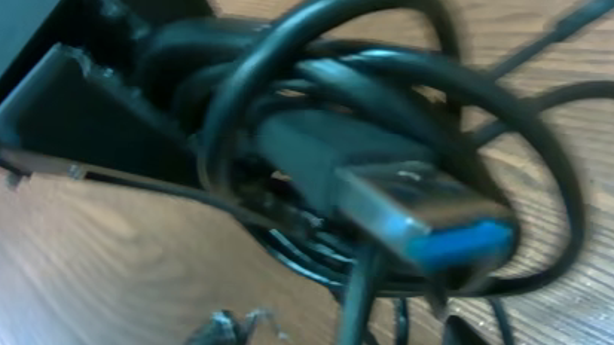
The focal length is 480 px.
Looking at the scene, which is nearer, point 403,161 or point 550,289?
point 403,161

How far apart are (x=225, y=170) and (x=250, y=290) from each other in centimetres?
22.8

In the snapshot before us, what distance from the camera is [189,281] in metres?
0.343

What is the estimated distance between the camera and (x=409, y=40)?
373 millimetres

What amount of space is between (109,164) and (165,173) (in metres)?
0.012

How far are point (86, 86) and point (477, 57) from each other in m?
0.297

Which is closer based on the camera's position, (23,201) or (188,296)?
(188,296)

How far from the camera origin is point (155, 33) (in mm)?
101

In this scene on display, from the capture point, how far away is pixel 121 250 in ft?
1.288

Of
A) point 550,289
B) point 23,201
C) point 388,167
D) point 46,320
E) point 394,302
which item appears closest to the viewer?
point 388,167

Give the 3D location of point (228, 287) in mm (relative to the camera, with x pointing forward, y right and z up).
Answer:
(325, -51, -76)

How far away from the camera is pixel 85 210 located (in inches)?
17.46

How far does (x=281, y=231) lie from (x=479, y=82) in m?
0.063

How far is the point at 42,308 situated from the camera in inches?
15.67

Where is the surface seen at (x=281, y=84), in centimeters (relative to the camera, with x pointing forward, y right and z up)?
(8.7, -0.4, 1.6)

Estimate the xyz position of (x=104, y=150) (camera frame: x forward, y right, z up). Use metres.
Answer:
(0.096, -0.039, 0.004)

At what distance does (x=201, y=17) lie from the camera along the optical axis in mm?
106

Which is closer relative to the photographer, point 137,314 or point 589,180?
point 589,180

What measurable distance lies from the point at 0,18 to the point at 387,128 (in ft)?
0.225

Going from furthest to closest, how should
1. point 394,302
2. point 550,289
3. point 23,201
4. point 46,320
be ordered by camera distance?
point 23,201 > point 46,320 > point 394,302 > point 550,289

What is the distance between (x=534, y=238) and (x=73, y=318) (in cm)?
32.9

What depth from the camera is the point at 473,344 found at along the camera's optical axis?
7.7 centimetres

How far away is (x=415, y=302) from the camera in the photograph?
0.854ft
